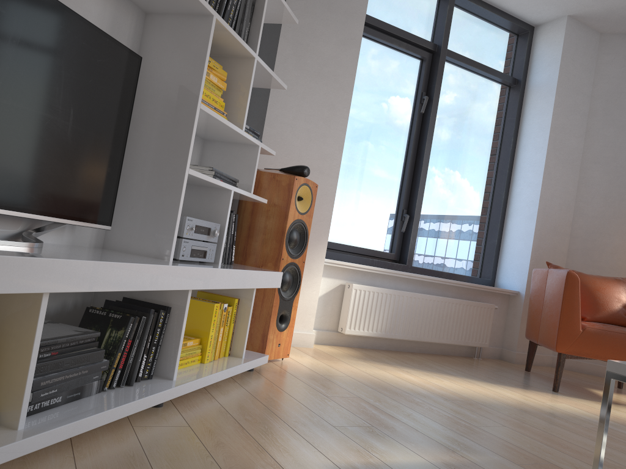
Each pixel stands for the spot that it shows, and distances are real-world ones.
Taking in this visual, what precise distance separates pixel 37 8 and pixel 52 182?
0.49 meters

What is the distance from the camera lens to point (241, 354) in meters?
2.53

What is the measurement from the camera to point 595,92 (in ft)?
15.8

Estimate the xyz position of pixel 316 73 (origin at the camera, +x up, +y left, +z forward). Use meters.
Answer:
(1.05, -0.02, 3.55)

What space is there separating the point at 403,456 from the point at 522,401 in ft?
4.96

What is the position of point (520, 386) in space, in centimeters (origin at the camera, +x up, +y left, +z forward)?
(-98, -134, 349)

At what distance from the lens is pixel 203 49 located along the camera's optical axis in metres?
2.03

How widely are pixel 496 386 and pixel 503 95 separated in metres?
2.81

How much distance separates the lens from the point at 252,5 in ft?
7.90

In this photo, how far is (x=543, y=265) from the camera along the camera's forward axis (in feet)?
15.2

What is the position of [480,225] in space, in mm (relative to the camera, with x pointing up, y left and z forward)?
(86, -1511, 4901)

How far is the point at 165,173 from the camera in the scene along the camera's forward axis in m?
2.03

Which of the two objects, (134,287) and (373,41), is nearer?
(134,287)

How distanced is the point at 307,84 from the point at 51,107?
2.15m

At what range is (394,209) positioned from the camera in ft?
14.6

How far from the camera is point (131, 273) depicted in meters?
1.53

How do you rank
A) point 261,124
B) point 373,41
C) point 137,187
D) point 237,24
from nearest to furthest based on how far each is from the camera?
point 137,187
point 237,24
point 261,124
point 373,41

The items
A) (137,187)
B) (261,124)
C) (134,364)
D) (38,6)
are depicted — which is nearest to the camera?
(38,6)

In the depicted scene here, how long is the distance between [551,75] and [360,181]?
6.48 ft

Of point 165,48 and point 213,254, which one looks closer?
point 165,48

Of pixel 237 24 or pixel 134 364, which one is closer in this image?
pixel 134 364

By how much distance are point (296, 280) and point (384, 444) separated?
4.16ft

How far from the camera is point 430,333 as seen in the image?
4.14 metres
